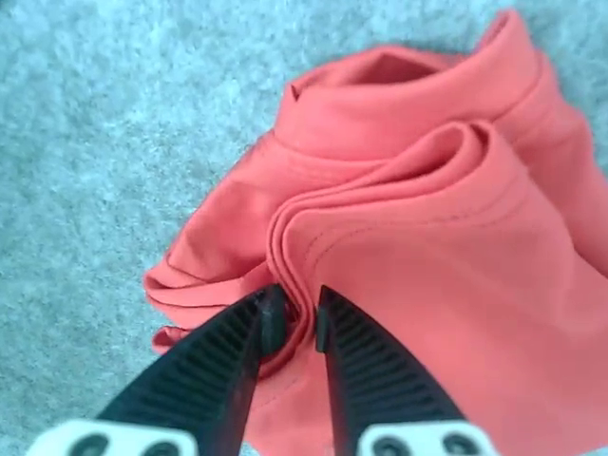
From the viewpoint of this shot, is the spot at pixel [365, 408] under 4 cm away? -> no
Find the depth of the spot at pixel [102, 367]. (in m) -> That's 0.174 m.
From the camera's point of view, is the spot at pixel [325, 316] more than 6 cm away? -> yes
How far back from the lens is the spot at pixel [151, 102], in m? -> About 0.123 m.
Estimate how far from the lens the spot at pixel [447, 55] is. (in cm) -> 11.2 cm from the camera.
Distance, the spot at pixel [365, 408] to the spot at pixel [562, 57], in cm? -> Approximately 10.3 cm.
